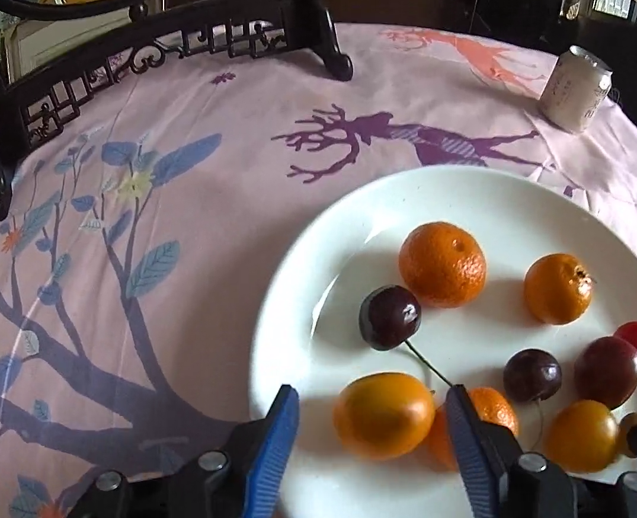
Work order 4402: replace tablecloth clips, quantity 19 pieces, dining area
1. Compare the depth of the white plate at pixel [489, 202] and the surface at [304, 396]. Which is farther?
The white plate at pixel [489, 202]
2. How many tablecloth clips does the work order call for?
The work order calls for 19 pieces.
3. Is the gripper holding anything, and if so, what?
Nothing held between its jaws
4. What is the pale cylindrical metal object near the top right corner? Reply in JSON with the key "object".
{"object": "drink can"}
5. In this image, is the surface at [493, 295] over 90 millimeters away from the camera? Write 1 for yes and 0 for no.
1
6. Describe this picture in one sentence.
A robot gripper reaches over a white plate of small oranges, dark cherries and other fruit on a pink tablecloth with tree and deer patterns, with a can and dark carved wood nearby.
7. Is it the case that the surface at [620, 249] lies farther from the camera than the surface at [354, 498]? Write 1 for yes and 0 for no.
1
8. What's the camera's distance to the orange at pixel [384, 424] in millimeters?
122 millimeters
